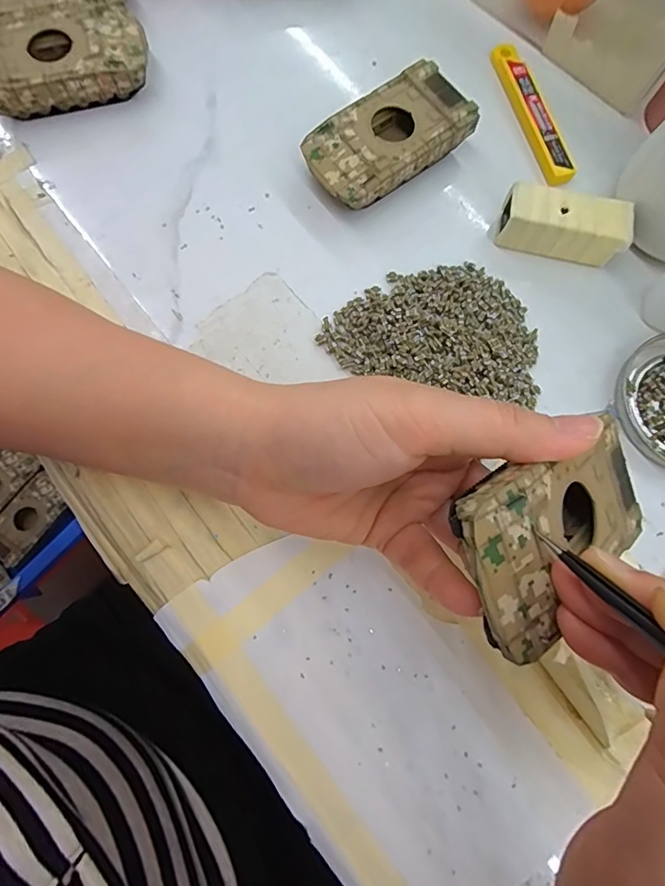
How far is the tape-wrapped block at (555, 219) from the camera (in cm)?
26.6
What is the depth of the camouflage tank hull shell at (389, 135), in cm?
27.7
